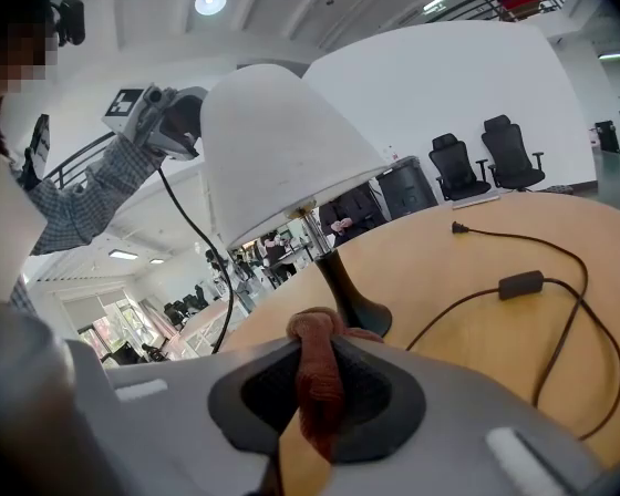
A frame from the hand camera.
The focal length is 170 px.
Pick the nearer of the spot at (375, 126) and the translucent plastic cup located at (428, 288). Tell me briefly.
This photo doesn't show any translucent plastic cup.
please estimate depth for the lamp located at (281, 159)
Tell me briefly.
Roughly 10.9 cm.
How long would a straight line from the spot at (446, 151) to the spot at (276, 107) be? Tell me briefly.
I'd say 237.1 cm.
